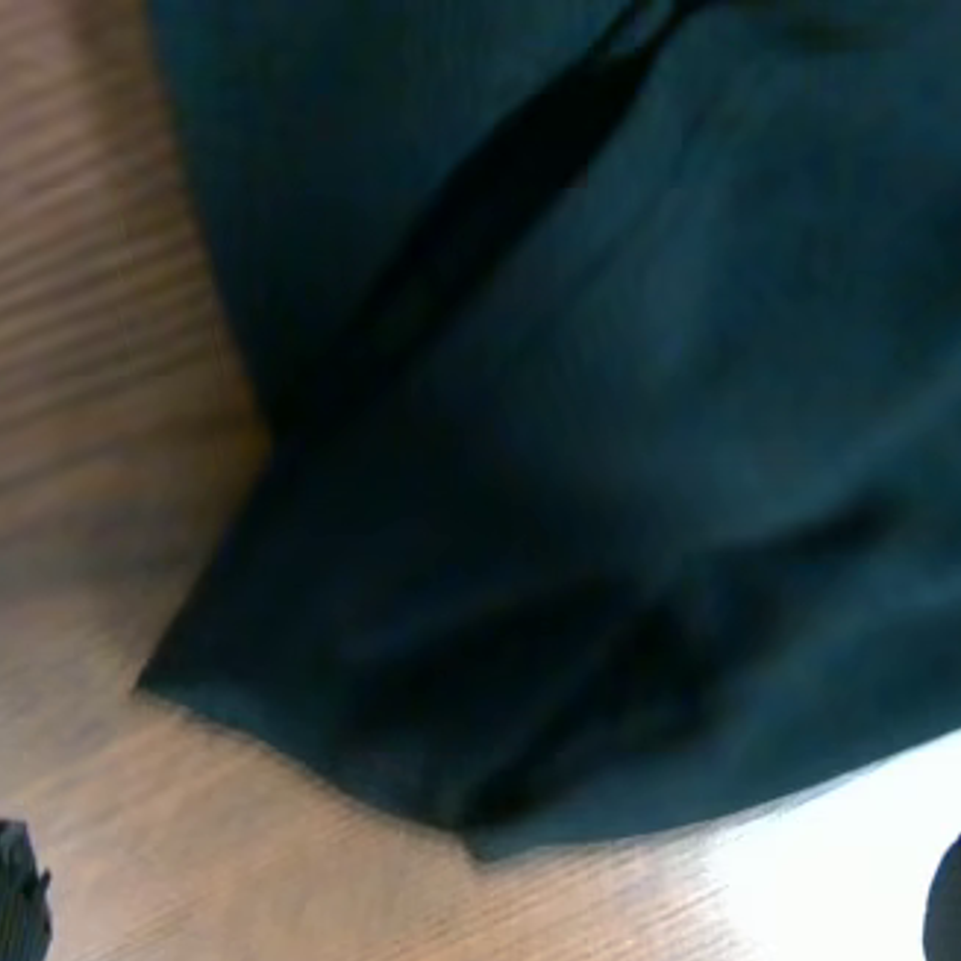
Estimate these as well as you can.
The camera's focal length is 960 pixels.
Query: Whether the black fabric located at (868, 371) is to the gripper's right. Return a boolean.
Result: True
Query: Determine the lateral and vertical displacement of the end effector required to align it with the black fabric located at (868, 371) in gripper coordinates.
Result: 2.0 in right; 1.5 in up.
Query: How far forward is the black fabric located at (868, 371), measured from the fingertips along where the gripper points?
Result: 2.0 in forward.
